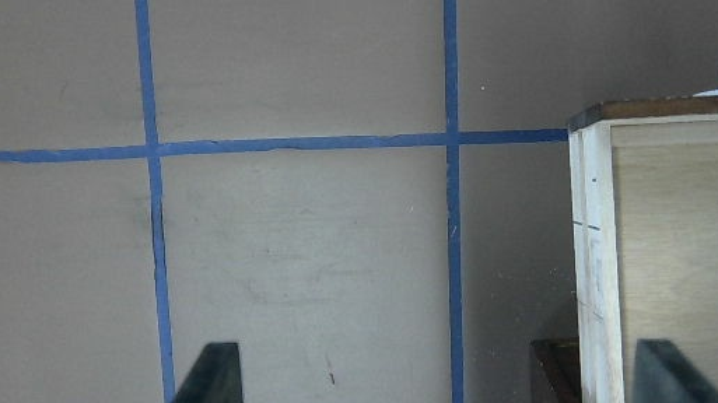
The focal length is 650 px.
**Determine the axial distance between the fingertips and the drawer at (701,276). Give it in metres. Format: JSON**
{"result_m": 0.222}

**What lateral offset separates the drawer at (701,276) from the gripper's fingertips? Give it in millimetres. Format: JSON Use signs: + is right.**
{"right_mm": 167}

